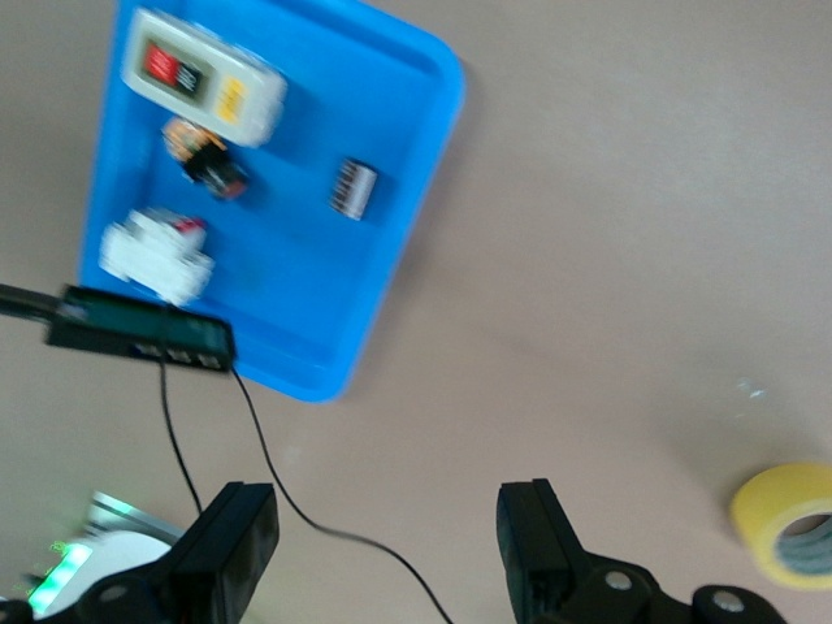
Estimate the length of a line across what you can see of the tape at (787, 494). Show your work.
True size ≈ 10.9 cm
Edges: (781, 466), (781, 584)
Size in pixels = 584 − 466 = 118 px
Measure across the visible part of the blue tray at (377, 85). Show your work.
True size ≈ 26.5 cm
Edges: (104, 108), (409, 233)
Size in pixels = √((409 − 104)² + (233 − 108)²) = 330 px
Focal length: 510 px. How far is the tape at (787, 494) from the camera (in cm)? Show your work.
Distance from the camera = focal length × true size / size in pixels = 510 × 10.9 / 118 = 47.1 cm
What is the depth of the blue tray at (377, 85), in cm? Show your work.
Distance from the camera = focal length × true size / size in pixels = 510 × 26.5 / 330 = 41.0 cm
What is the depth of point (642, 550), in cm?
54.2
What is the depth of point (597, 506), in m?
0.528
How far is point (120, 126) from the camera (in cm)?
40.8
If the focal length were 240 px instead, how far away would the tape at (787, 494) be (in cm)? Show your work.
Distance from the camera = focal length × true size / size in pixels = 240 × 10.9 / 118 = 22.2 cm
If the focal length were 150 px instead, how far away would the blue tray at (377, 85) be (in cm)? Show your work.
Distance from the camera = focal length × true size / size in pixels = 150 × 26.5 / 330 = 12.0 cm
